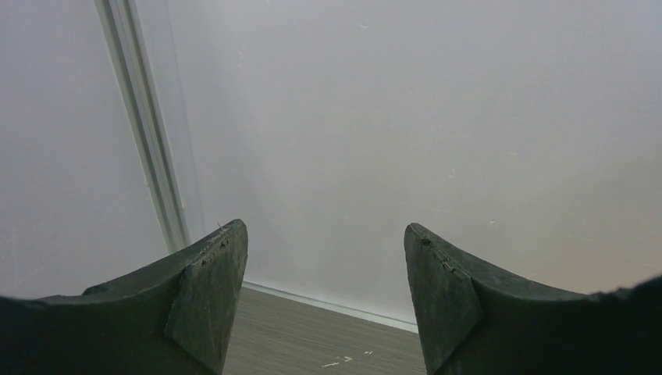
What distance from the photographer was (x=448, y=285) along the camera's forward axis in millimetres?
96

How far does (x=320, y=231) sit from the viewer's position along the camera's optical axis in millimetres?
520

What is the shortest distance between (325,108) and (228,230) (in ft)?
1.003

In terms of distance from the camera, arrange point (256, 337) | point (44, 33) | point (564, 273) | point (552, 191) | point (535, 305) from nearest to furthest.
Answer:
point (535, 305) → point (44, 33) → point (552, 191) → point (564, 273) → point (256, 337)

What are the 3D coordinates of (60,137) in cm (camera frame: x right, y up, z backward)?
(-29.5, 5.7, -36.4)

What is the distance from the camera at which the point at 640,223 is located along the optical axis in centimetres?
39.1

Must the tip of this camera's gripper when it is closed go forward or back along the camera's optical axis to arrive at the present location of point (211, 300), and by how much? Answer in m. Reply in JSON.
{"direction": "back", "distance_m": 0.043}

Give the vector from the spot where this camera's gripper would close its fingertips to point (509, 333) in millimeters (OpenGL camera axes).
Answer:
(36, -10, 86)

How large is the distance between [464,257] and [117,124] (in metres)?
0.470

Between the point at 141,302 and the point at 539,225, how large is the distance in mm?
469

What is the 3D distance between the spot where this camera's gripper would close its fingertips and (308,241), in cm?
39.5

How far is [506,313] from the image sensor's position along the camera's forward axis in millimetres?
65

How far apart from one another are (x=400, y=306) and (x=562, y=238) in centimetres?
26.4

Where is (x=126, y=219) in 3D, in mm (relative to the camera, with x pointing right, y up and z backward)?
(-294, -42, -482)

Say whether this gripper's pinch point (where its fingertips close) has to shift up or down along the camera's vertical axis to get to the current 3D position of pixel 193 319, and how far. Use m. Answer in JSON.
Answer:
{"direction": "down", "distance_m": 0.018}

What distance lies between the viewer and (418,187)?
43.9cm

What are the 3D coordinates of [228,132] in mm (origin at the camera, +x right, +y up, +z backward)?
(-142, 79, -465)

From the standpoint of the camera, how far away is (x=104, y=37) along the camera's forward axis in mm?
388

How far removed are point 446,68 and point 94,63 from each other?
0.396 meters

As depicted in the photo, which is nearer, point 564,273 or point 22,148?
point 22,148

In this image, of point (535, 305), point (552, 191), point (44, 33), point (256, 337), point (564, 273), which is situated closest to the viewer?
point (535, 305)

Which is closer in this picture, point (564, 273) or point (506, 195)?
point (506, 195)

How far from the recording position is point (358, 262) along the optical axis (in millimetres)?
535

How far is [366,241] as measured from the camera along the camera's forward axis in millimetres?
508

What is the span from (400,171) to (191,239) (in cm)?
39.7

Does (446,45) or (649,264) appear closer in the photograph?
(446,45)

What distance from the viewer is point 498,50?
1.102 feet
